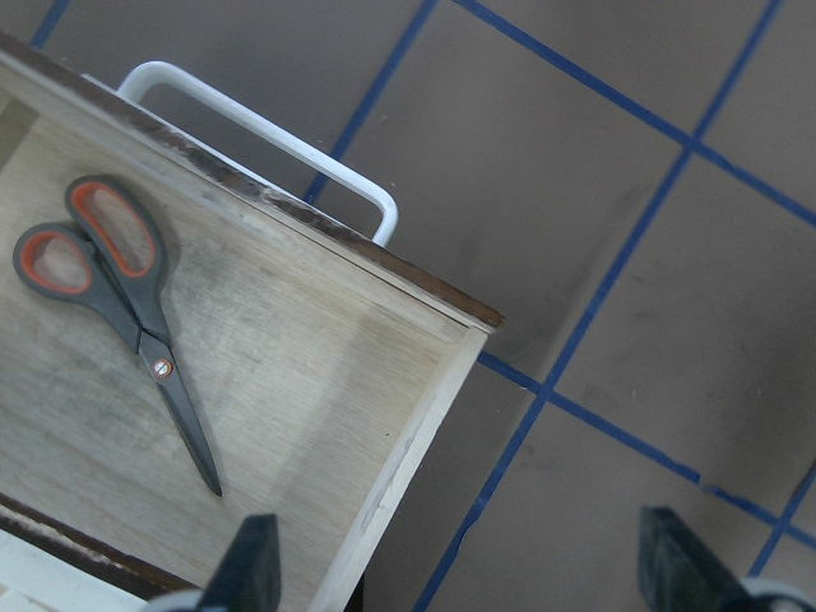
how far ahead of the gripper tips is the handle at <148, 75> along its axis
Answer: 17.2 cm
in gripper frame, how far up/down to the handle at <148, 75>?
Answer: 16.6 cm up
